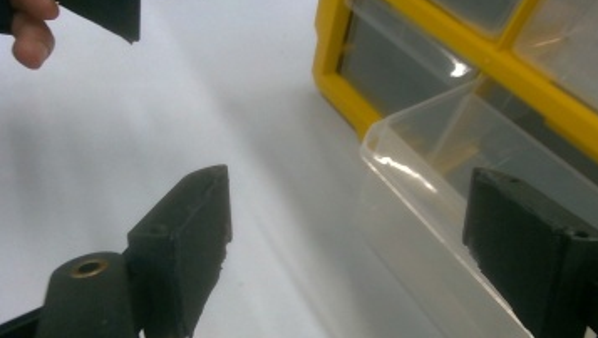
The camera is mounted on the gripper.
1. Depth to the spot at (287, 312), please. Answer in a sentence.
The spot at (287, 312) is at a depth of 0.206 meters.
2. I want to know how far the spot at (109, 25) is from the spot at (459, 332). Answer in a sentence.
distance from the spot at (109, 25) to the spot at (459, 332) is roughly 0.229 meters
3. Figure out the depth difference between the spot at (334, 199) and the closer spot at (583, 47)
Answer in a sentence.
The spot at (334, 199) is farther from the camera than the spot at (583, 47) by 0.098 meters.
